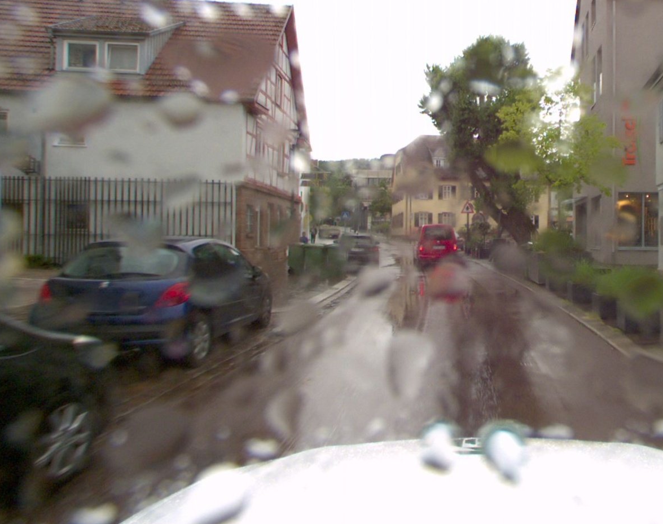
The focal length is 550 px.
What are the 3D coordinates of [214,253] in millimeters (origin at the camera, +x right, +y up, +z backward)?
(-1219, 105, -6697)

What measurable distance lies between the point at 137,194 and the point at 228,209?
2.87 meters

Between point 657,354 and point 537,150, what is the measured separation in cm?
943

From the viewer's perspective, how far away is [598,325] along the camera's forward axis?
781 centimetres

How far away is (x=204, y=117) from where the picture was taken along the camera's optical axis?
1978cm

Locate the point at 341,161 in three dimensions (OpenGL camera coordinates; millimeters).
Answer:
(1252, 8778, -49100)

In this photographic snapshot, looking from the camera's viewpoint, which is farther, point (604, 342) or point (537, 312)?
point (537, 312)

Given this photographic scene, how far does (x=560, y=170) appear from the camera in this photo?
1428cm

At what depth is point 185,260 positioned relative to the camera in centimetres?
673

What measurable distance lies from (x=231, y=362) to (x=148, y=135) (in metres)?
14.8

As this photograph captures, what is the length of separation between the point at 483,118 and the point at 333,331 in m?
15.1

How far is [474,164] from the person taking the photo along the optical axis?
25861 millimetres

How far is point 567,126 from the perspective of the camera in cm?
1413

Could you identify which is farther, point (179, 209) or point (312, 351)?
point (179, 209)

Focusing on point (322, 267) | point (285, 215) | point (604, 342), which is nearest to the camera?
point (604, 342)

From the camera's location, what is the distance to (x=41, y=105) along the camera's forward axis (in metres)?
20.1

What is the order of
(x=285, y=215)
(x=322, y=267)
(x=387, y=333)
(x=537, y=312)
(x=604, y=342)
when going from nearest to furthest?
(x=604, y=342) → (x=387, y=333) → (x=537, y=312) → (x=322, y=267) → (x=285, y=215)

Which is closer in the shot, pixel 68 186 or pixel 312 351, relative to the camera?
pixel 312 351

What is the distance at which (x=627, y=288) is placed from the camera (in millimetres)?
7305

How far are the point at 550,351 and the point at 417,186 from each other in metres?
54.7

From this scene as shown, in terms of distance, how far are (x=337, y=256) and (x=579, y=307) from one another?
10.2m

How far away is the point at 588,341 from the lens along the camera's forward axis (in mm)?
6805

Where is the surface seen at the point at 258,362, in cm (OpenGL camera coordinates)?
(-76, -116, -692)
